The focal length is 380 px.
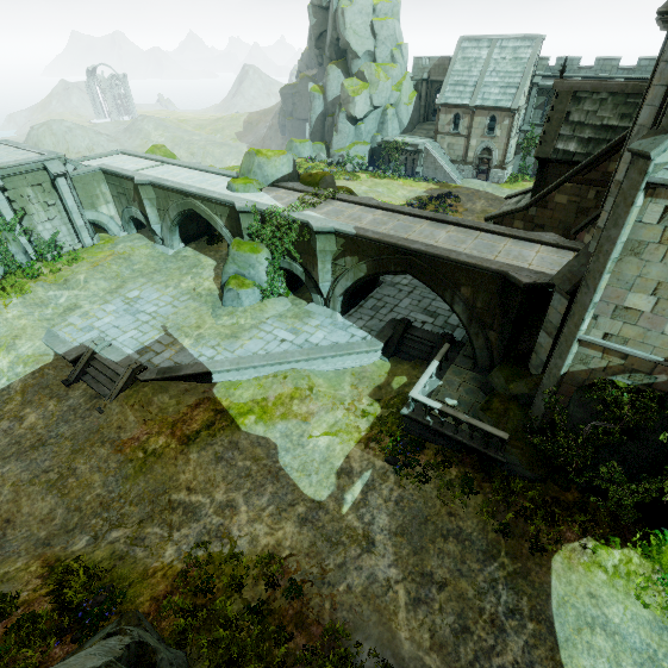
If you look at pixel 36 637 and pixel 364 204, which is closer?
pixel 36 637

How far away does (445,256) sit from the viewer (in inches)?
581

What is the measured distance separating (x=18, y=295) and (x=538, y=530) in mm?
26697

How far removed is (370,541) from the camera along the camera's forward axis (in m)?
12.7

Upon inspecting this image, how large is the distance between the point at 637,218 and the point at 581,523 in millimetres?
9228

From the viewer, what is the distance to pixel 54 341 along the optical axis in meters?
19.5

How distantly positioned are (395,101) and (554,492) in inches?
1827

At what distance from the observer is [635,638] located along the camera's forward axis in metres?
10.3

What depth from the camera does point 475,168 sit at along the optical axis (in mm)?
42205

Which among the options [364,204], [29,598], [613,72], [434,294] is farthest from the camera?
[613,72]

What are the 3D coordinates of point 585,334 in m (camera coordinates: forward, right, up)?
(10.87, 7.38, 0.02)

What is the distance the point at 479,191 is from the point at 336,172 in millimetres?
15658

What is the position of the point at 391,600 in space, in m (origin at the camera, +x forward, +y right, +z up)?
(11.40, 1.70, -7.76)

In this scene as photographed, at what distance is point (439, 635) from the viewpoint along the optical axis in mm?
10660

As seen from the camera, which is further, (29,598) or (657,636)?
(29,598)

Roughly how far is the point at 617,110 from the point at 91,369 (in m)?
27.0

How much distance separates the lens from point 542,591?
1104cm

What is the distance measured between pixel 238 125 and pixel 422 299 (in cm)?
7475

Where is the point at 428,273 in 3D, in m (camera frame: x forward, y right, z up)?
(15.66, 3.96, 2.57)

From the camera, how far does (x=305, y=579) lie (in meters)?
11.9

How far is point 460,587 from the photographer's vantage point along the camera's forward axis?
37.4ft

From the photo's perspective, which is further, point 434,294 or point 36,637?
point 434,294

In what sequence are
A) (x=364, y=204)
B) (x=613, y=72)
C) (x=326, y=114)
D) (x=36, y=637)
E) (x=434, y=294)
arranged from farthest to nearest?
(x=326, y=114) > (x=613, y=72) > (x=434, y=294) > (x=364, y=204) > (x=36, y=637)
